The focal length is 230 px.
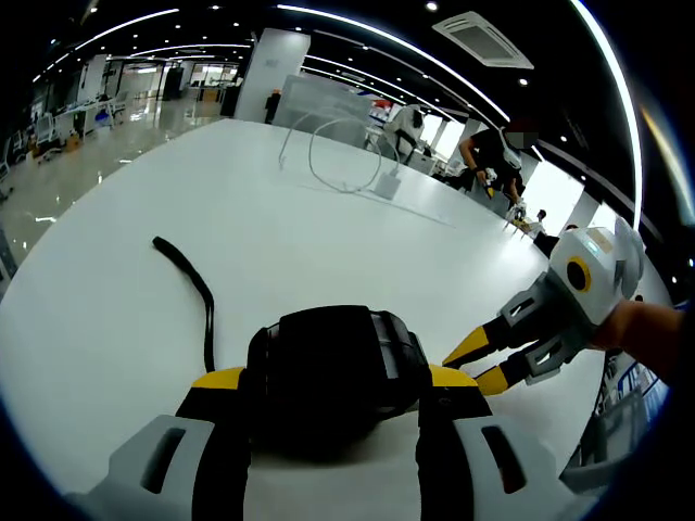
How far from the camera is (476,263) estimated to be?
1.418 ft

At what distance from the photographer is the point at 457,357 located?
6.71 inches

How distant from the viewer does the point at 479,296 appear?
1.069 ft

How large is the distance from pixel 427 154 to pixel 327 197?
3419 millimetres

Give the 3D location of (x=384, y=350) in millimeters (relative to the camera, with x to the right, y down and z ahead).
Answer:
(17, 33, 84)

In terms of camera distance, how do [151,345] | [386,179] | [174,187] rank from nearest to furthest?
1. [151,345]
2. [174,187]
3. [386,179]

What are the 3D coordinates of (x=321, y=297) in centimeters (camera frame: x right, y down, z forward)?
(-1.9, 3.2, 21.4)

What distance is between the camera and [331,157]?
25.33 inches

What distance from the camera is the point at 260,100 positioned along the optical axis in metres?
3.690

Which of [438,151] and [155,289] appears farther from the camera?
[438,151]

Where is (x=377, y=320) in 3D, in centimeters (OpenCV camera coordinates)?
(1.5, 2.3, 9.3)

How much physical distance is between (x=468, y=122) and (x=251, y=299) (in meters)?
6.949

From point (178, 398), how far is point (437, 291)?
305 mm

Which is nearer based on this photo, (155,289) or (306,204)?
(155,289)

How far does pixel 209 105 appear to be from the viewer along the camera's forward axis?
11.996 ft

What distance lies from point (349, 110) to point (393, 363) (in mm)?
1214

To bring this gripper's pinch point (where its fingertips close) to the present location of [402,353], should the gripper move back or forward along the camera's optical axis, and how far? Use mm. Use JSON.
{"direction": "back", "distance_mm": 29}

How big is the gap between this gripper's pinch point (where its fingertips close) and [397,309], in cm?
13.4

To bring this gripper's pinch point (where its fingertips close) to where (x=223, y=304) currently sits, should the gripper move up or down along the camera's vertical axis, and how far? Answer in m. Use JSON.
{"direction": "up", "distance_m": 0.026}

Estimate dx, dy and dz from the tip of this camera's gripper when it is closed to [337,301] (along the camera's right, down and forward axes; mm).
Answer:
(-8, -23, 103)

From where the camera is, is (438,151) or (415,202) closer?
(415,202)

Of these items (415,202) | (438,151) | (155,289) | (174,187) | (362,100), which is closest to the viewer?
(155,289)

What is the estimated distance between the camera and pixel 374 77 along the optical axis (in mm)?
4501

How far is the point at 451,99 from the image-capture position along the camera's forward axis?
4.429m

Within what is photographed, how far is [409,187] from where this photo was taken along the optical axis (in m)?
0.709

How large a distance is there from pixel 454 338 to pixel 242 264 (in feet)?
0.796

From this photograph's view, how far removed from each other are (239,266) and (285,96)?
1023 mm
